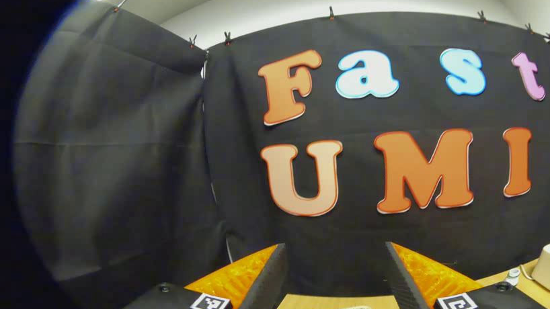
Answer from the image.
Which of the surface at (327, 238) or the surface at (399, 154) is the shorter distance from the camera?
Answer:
The surface at (399, 154).
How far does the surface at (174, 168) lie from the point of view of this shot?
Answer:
791 mm.
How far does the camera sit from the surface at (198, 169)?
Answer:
920 mm.
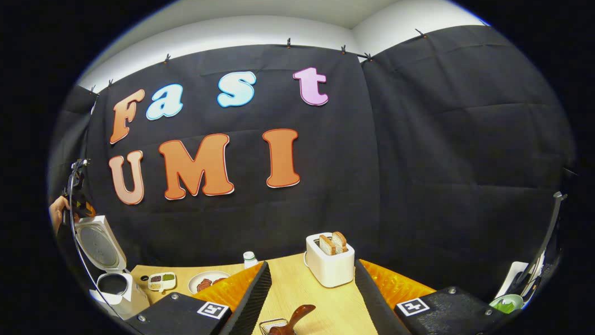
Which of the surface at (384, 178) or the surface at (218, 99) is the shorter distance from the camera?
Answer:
The surface at (218, 99).
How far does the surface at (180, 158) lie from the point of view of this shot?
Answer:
715 mm.
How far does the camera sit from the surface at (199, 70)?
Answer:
736 mm.
